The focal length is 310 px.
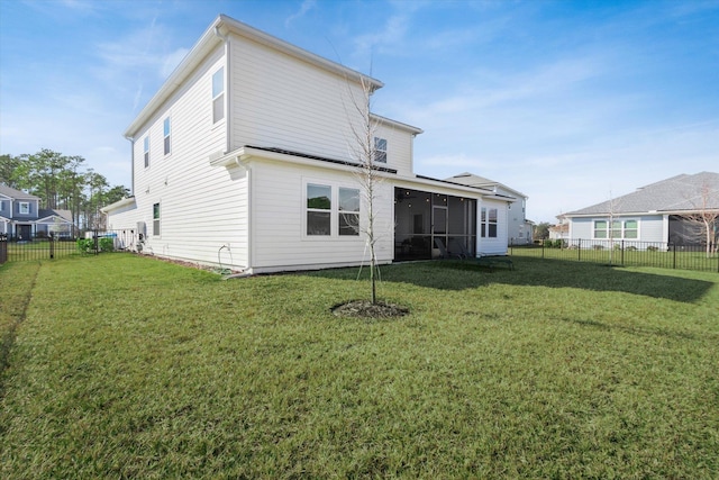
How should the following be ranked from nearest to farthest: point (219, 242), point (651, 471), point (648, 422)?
point (651, 471)
point (648, 422)
point (219, 242)

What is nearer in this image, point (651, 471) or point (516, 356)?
point (651, 471)

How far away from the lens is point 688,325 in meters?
4.60

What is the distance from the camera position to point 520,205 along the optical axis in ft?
113

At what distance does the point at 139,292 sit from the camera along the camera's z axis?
6117 mm

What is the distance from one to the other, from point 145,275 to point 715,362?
1049 centimetres

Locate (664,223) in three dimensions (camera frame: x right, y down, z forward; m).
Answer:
(21.70, -1.20, 22.36)

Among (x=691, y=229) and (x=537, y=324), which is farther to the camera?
(x=691, y=229)

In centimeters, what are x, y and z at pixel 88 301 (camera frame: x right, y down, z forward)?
(-468, 107, 542)

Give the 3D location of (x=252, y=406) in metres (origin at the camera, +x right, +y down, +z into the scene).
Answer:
(-0.80, 1.24, 2.35)

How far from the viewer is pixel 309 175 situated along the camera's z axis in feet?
28.8

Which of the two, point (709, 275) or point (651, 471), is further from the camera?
point (709, 275)

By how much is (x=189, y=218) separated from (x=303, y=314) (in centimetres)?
821

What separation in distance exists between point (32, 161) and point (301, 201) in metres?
61.6

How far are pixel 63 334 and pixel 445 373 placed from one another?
4458 millimetres

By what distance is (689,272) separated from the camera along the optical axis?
10992 mm

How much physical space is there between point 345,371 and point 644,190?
34.1 m

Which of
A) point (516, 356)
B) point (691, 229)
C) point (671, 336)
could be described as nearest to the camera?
point (516, 356)

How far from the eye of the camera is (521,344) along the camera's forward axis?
3.66 meters

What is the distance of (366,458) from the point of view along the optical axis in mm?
1857

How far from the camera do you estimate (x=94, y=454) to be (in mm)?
1859

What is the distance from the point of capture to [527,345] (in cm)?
364

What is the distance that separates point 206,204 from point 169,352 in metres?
7.50
